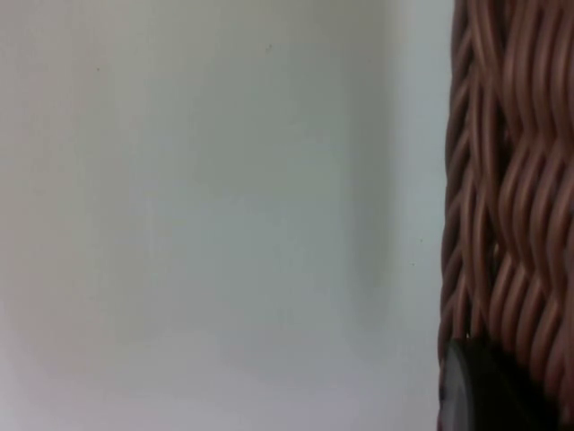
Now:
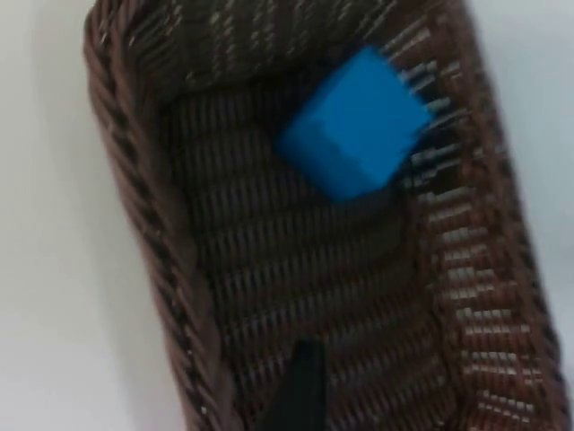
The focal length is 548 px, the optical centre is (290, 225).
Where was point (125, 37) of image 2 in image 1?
out of view
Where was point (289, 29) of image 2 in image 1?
out of view
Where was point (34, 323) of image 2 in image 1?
out of view
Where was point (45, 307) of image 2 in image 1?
out of view
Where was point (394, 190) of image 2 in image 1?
out of view
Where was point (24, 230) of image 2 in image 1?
out of view
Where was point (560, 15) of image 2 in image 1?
out of view
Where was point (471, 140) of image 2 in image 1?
out of view
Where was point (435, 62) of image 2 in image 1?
out of view
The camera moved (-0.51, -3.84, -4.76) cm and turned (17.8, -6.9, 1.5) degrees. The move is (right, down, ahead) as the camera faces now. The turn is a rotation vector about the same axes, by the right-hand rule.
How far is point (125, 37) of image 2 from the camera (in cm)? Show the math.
Match in image 1: out of view, so can't triangulate
Depth ≈ 23.8 cm
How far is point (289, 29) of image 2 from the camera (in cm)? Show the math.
Match in image 1: out of view, so can't triangulate
Depth ≈ 28.4 cm
